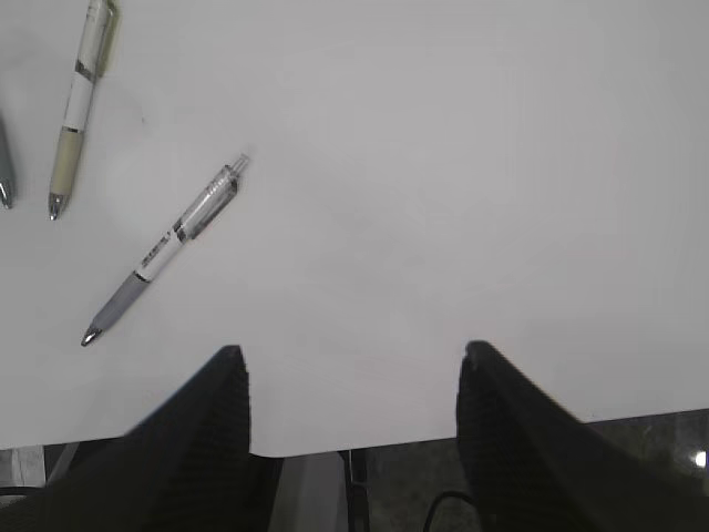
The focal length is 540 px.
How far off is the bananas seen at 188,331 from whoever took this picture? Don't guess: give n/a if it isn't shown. n/a
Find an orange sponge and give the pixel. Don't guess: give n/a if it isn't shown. n/a
At which pixel can you see a grey pen, and how far away, in millimeters? Don't guess: give n/a if it isn't shown. 166,249, 327 mm
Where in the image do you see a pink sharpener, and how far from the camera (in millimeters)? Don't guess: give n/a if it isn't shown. n/a
